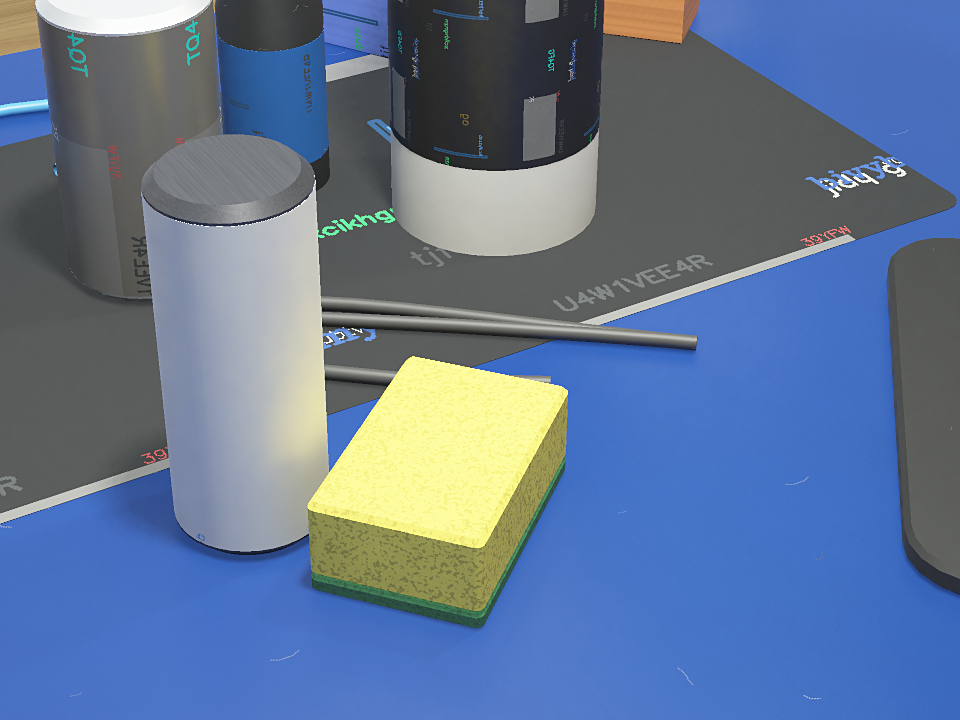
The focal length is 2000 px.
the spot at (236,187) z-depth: 60 centimetres
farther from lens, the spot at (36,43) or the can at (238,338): The spot at (36,43)
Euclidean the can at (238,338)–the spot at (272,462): 5 centimetres
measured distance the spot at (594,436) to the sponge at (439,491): 10 centimetres
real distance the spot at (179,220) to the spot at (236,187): 2 centimetres
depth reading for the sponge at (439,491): 64 centimetres
